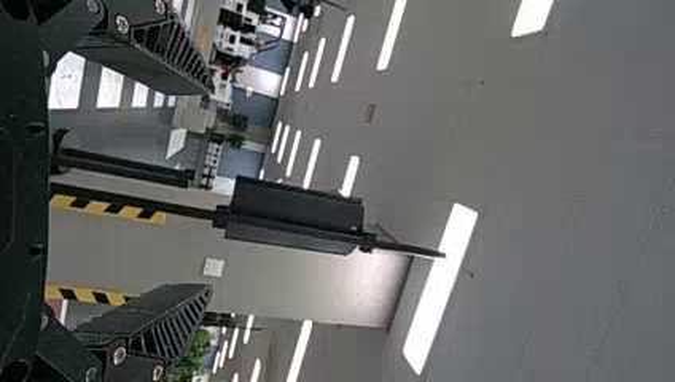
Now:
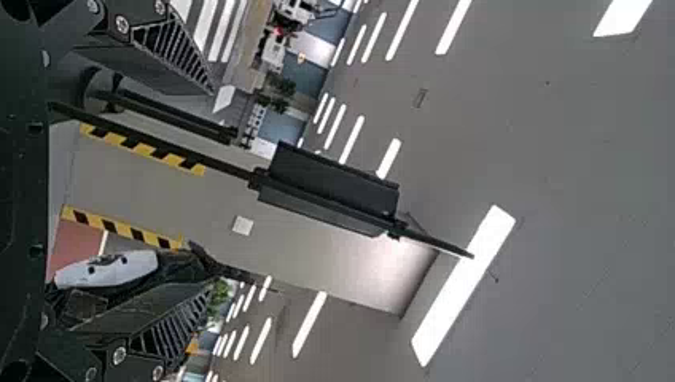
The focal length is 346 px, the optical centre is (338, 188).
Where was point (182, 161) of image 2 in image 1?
[140, 212]
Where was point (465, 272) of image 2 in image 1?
[441, 273]
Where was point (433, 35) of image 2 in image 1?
[373, 53]
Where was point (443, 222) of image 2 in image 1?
[412, 227]
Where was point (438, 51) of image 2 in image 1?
[379, 67]
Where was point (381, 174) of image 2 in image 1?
[344, 192]
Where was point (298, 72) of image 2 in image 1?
[248, 105]
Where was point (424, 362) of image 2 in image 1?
[418, 369]
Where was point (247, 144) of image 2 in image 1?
[207, 184]
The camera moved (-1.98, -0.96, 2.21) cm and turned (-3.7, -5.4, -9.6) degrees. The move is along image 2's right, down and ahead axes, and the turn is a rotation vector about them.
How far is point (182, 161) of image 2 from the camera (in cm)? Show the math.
In image 1: (140, 212)
Lens distortion: small
With the camera's turn undone = (140, 212) rotated by (3.7, 5.4, 9.6) degrees = (182, 160)
Shift in y = 160 - 161 = -1 px, too small to triangulate
Depth ≈ 221.8 cm
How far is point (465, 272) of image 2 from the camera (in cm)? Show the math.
In image 1: (441, 273)
Lens distortion: small
With the camera's turn undone = (441, 273) rotated by (3.7, 5.4, 9.6) degrees = (461, 271)
Shift in x = 461 - 465 = -4 px, too small to triangulate
Depth ≈ 238.9 cm
